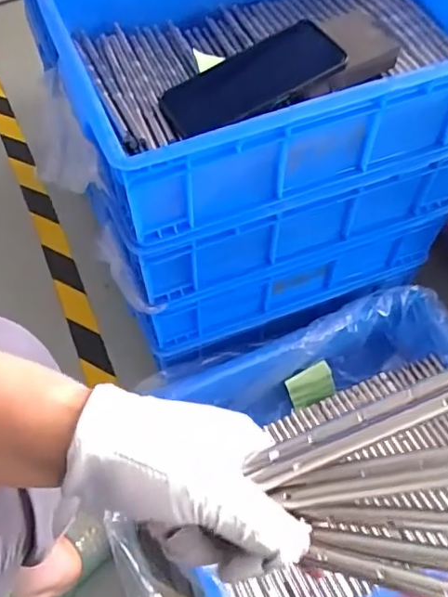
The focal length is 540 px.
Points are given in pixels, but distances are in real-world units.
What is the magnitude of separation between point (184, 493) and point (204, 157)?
12.14 inches

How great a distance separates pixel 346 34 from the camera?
555mm

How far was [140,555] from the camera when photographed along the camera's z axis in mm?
571

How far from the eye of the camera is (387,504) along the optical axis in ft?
0.76

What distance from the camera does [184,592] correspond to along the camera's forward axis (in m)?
0.58

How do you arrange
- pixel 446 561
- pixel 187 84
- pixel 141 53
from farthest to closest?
pixel 141 53, pixel 187 84, pixel 446 561

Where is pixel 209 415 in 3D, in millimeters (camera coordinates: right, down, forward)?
(-7, 56, 254)

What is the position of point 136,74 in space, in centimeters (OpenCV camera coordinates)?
(-9.1, -22.9, 55.4)

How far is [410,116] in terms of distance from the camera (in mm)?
530

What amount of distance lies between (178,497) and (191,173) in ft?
1.03

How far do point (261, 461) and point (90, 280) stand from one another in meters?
0.71

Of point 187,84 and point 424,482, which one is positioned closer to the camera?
point 424,482

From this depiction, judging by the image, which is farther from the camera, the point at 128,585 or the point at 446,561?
the point at 128,585

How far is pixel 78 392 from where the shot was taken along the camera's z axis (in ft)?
0.80

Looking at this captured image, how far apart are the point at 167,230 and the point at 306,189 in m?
0.15

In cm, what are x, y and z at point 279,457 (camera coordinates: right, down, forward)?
(2.4, 7.2, 24.0)

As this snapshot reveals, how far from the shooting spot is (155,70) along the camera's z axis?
0.55 m

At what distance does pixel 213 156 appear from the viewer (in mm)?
457

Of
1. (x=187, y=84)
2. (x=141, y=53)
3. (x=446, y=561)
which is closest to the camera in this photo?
(x=446, y=561)

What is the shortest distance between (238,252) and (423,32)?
300 mm

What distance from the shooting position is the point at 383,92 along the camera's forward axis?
1.552 ft

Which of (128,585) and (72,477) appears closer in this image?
(72,477)
